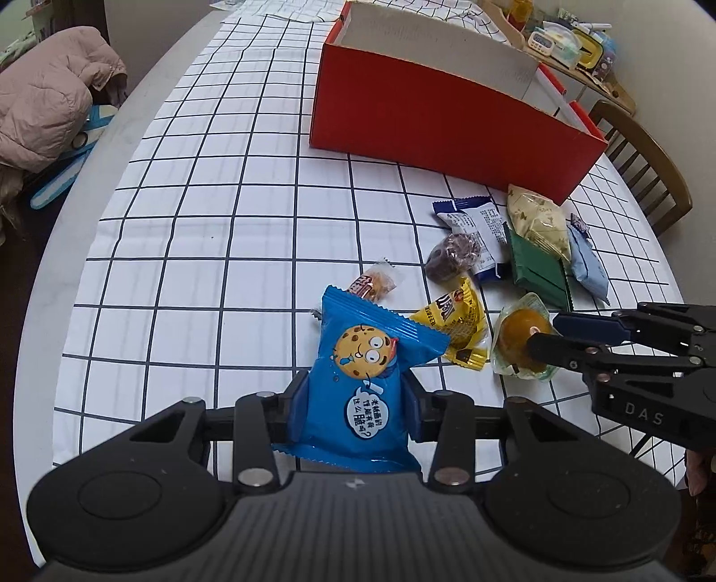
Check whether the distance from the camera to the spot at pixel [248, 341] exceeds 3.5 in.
Yes

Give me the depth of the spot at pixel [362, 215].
26.5 cm.

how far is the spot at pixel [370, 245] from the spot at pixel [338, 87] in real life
Looks like 13.4 cm.

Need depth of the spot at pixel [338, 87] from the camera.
It's 23.3 cm away.

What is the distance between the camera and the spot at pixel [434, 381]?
It's 21.1 cm away.

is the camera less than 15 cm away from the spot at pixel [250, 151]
No

